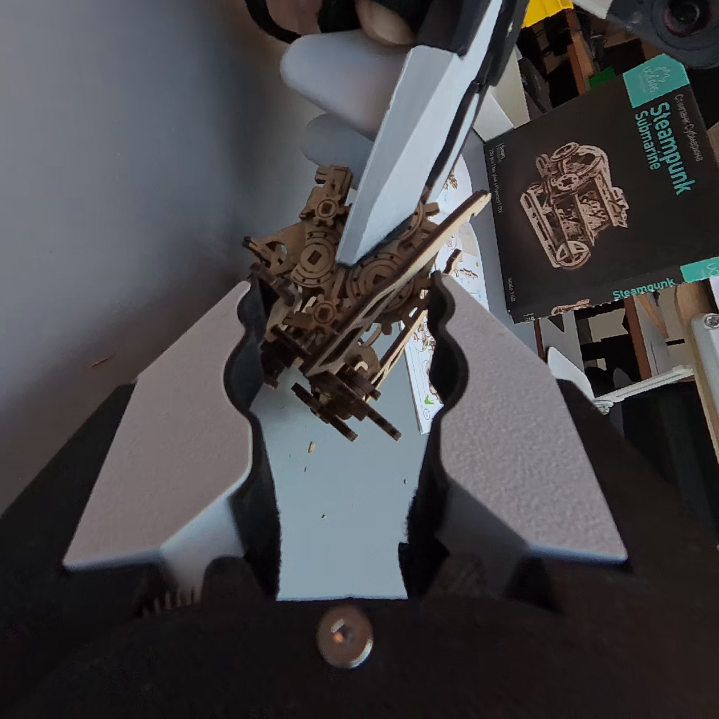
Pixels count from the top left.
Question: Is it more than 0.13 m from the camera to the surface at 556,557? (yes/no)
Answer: No.

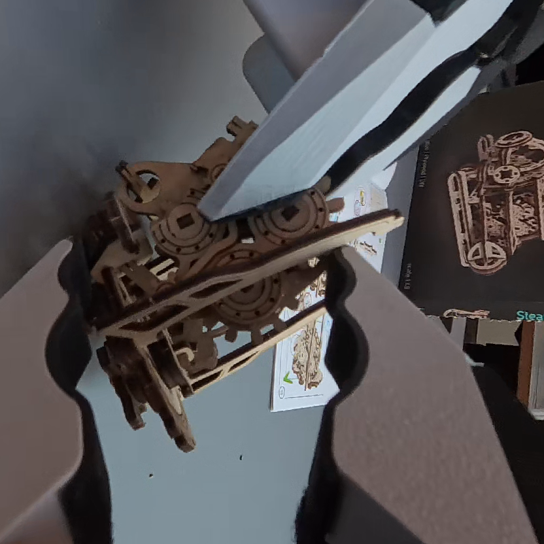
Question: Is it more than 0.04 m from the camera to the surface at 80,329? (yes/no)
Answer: Yes.

